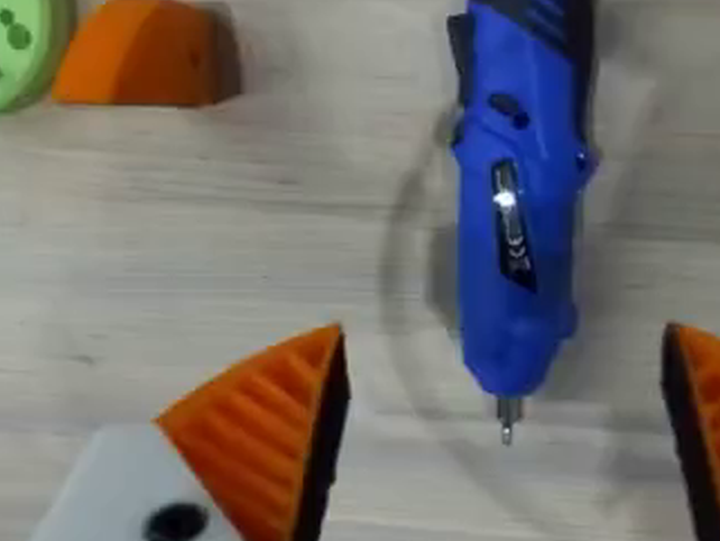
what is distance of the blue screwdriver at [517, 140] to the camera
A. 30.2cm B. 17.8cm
A. 30.2cm

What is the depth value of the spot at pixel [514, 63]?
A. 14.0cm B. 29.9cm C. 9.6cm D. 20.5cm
B. 29.9cm

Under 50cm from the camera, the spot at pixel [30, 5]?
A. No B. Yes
B. Yes

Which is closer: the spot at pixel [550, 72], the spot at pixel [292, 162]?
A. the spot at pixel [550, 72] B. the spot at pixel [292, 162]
A. the spot at pixel [550, 72]

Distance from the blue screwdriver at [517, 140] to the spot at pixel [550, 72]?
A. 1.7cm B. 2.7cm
B. 2.7cm

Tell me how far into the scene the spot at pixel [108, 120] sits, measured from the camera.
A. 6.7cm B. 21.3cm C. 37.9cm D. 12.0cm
C. 37.9cm

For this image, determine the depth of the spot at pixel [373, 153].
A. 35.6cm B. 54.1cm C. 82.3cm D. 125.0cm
A. 35.6cm

